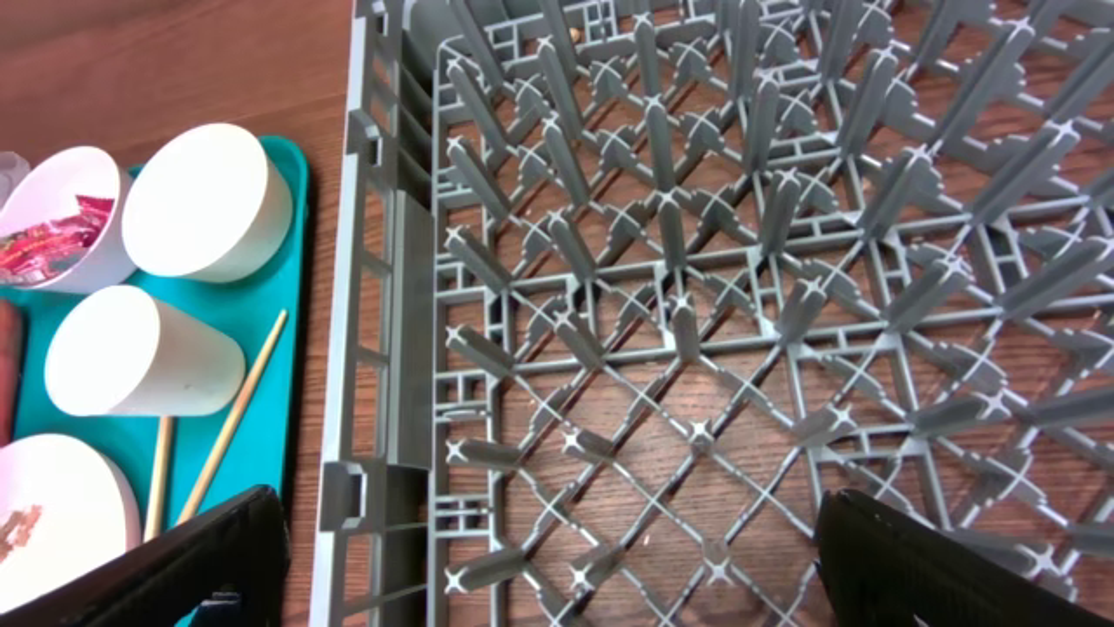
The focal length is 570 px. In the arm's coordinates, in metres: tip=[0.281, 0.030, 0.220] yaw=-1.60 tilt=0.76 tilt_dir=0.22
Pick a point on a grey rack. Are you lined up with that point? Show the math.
Grey rack: pixel (698, 262)
Where the gripper would land if lowered vertically: (648, 499)
Error right in the image ≈ 0.033 m
Error up in the image ≈ 0.131 m
Image right, in the arm's axes = (cos(yaw), sin(yaw)) = (cos(-1.60), sin(-1.60)) = (-0.029, -1.000)
Image up, in the arm's axes = (-sin(yaw), cos(yaw)) = (1.000, -0.029)
Move = error right × image right + error up × image up = 0.033 × (-0.029, -1.000) + 0.131 × (1.000, -0.029) = (0.130, -0.037) m
Goal = tip + move = (0.281, 0.030) + (0.130, -0.037) = (0.411, -0.007) m
Distance to move = √(0.130² + (-0.037)²) = 0.135 m
Lined up (within 0.02 m)? 0.135 ≥ 0.02, so no
